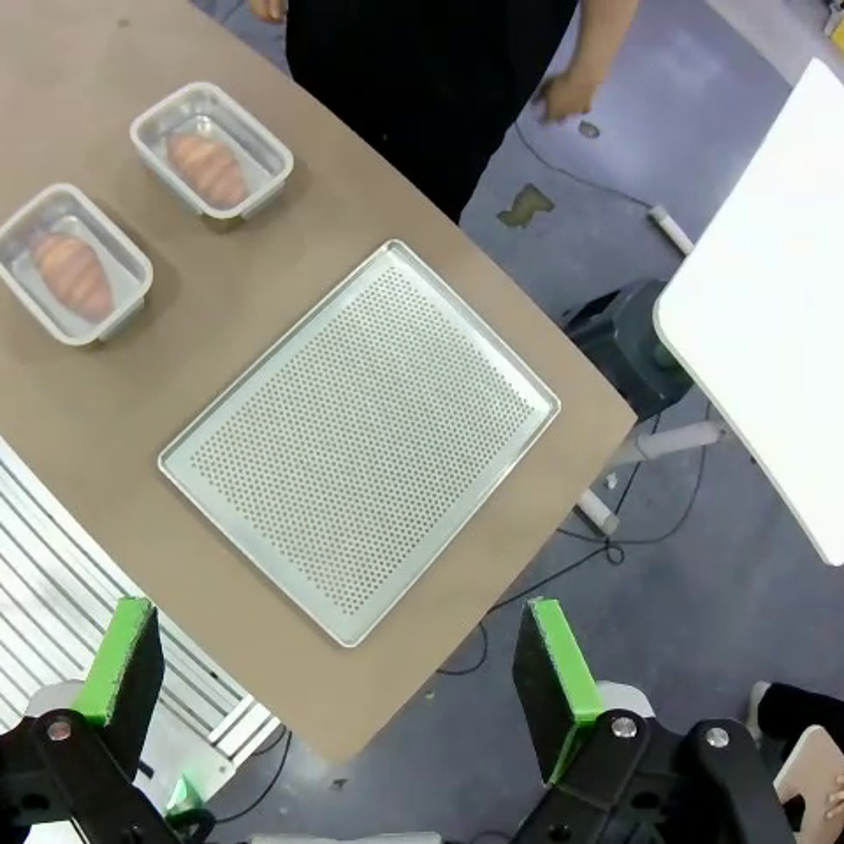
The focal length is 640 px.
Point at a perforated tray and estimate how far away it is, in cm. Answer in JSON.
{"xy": [345, 458], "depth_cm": 73.2}
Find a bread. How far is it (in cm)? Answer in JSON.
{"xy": [204, 162], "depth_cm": 72.0}
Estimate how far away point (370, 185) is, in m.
0.796
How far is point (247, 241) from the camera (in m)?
0.756
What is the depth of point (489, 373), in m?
0.778
